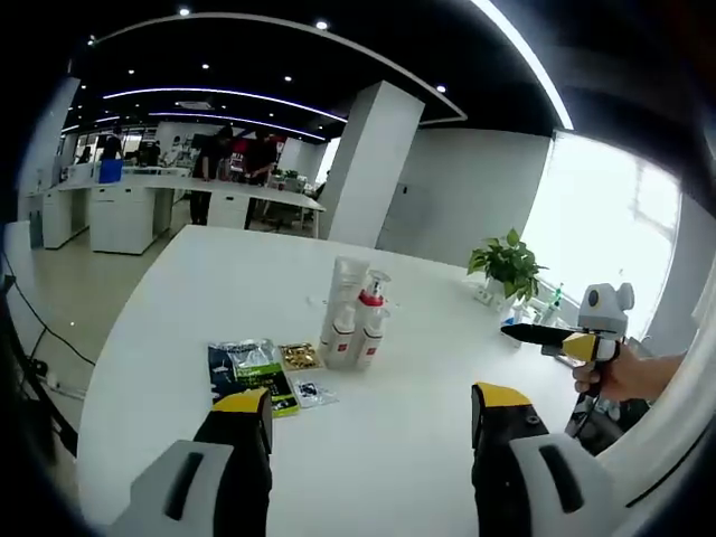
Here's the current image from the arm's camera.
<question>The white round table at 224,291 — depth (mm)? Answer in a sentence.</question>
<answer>The camera is separated from the white round table at 224,291 by 474 millimeters.</answer>
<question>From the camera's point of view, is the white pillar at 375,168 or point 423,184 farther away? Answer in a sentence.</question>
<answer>Comparing how far point 423,184 and the white pillar at 375,168 are from the camera, the farther is point 423,184.</answer>
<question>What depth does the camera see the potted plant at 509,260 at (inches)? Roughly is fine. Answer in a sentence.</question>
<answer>The potted plant at 509,260 has a depth from the camera of 36 inches.</answer>
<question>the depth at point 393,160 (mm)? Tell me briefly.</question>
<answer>The camera is separated from point 393,160 by 2616 millimeters.</answer>
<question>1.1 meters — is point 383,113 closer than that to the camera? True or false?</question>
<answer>false</answer>
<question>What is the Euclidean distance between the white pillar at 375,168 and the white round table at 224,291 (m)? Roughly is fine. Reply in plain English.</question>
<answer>Straight-line distance, the white pillar at 375,168 to the white round table at 224,291: 2.56 meters.</answer>
